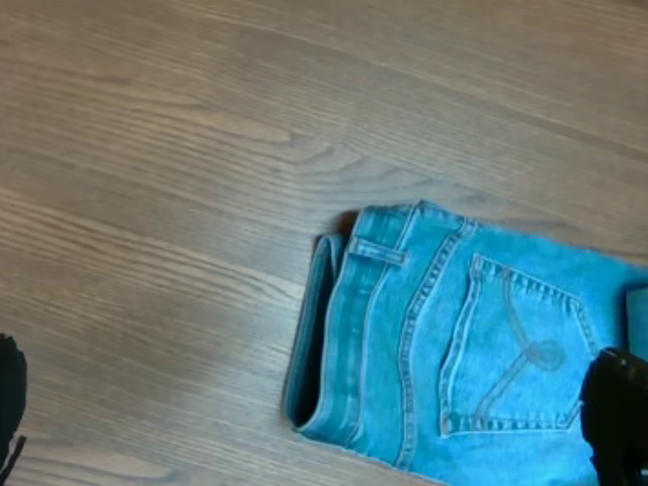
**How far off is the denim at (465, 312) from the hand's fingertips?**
roughly 42.8 cm

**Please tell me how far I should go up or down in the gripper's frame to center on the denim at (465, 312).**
25.8 cm down

